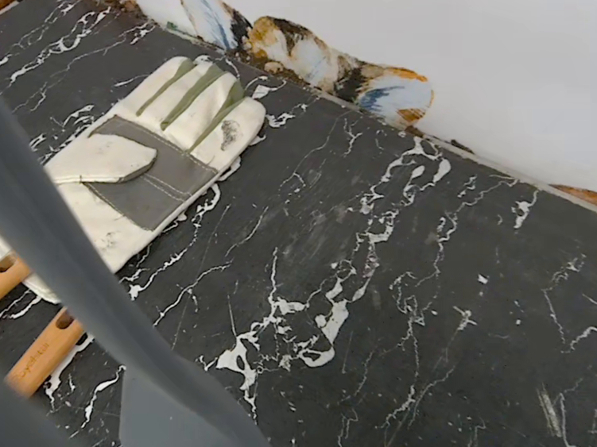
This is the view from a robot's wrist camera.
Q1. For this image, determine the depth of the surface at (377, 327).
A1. Depth: 13.7 inches.

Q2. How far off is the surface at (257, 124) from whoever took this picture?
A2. 17.8 inches or so.

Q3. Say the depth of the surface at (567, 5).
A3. I'd say 14.4 inches.

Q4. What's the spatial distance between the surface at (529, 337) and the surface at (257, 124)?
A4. It's about 9.9 inches.

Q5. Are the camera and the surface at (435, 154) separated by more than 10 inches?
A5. Yes

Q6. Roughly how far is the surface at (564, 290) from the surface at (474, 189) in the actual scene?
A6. That's roughly 3.6 inches.

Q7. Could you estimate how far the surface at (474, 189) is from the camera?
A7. I'd estimate 16.4 inches.

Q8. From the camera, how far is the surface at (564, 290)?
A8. I'd say 14.4 inches.

